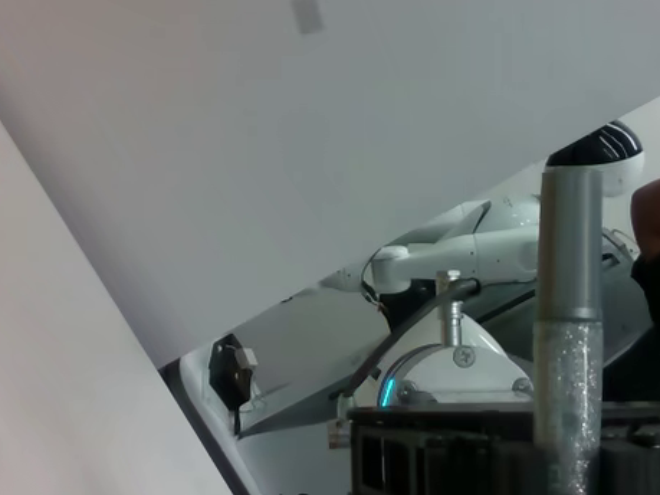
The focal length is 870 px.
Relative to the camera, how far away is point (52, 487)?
0.548 m

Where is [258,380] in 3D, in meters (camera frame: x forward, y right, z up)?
(2.589, -0.212, -0.393)

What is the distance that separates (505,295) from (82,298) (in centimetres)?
147.4

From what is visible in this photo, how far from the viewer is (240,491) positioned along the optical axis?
203.5 centimetres

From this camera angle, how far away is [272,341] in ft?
8.393

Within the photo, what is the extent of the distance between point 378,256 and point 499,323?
357mm

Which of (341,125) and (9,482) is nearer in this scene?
(9,482)

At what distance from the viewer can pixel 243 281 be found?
0.789 metres

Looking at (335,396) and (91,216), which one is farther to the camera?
(335,396)

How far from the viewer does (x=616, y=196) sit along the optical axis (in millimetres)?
2001

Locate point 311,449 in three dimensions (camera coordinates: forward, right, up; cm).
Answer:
(214.4, -4.5, -49.4)

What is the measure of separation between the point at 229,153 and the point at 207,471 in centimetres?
27.4

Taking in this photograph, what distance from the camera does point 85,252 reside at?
78.8 centimetres

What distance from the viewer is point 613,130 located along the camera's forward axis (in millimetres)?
1976

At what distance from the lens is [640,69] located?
28.31 inches

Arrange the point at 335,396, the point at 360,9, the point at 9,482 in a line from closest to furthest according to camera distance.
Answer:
the point at 9,482 < the point at 360,9 < the point at 335,396

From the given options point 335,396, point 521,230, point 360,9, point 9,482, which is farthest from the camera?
point 335,396

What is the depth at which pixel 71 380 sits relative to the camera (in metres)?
0.628

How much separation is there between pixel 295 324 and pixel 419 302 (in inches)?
25.46

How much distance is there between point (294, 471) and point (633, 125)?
1.212 m

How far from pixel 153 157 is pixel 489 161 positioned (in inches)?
11.42

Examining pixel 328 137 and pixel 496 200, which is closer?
pixel 328 137

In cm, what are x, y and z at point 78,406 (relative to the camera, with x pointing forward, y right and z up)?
(61.9, -17.6, -11.1)
